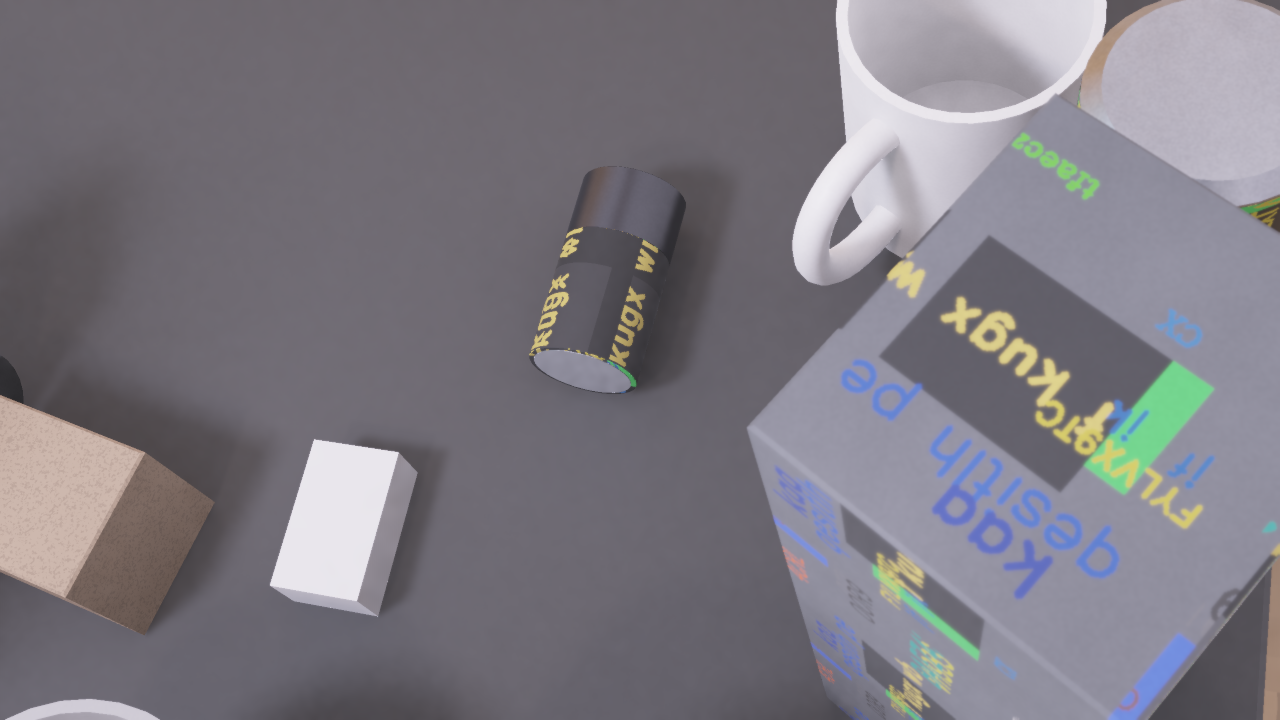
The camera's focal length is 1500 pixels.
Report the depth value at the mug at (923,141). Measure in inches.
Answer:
Roughly 15.4 inches
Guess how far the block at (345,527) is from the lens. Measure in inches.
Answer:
Roughly 17.1 inches
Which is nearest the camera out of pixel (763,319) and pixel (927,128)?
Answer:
Pixel (927,128)
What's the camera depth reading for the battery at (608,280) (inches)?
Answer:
Roughly 17.2 inches
